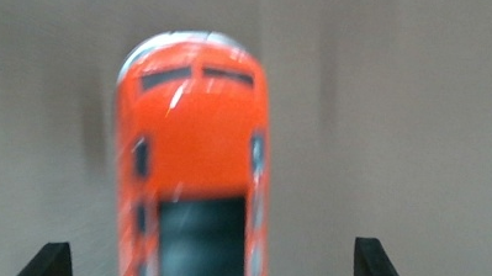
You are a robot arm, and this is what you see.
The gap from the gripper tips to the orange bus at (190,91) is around 5.7 cm.
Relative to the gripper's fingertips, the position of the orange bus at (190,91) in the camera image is higher.
